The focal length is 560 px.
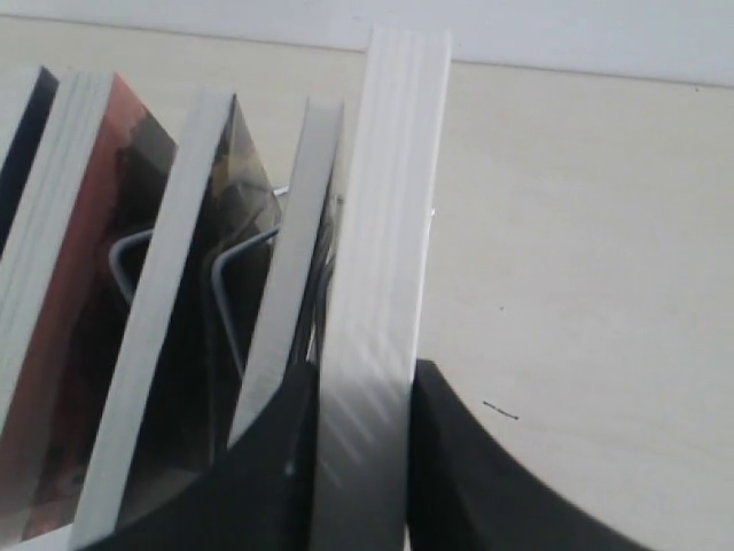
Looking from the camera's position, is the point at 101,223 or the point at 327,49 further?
the point at 327,49

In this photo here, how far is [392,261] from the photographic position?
0.337 feet

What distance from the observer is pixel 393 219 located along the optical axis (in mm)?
104

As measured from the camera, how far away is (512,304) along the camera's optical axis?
359 mm

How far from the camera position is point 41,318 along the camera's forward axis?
0.165m

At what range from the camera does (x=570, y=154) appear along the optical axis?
38.2cm

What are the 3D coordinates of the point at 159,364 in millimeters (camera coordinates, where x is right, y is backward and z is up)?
(-58, -160, -32)

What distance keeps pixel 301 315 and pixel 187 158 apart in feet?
0.197

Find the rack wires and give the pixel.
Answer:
(218, 273)

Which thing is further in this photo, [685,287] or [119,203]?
[685,287]

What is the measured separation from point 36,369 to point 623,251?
0.327 m

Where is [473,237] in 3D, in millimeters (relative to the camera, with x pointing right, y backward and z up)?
(71, -373, 10)

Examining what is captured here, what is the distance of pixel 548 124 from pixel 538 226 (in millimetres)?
74

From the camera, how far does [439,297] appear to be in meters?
0.364

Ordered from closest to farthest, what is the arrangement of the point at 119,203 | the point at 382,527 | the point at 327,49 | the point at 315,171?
1. the point at 382,527
2. the point at 315,171
3. the point at 119,203
4. the point at 327,49

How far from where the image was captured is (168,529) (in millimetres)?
62

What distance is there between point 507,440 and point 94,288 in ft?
0.823

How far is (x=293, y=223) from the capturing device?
165 mm
